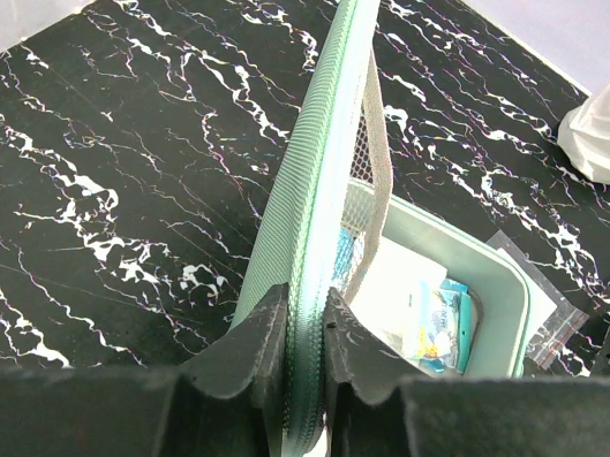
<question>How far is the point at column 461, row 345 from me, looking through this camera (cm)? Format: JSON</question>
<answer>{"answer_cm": 42.8}</answer>
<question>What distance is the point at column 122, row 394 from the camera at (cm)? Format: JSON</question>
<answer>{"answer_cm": 3.3}</answer>
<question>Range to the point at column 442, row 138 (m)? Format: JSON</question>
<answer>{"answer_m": 0.560}</answer>
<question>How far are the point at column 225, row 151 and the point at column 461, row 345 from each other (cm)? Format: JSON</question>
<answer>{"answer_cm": 31.4}</answer>
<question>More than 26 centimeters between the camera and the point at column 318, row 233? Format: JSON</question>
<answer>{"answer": false}</answer>
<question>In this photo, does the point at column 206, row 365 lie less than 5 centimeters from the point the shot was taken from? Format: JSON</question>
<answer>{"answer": false}</answer>
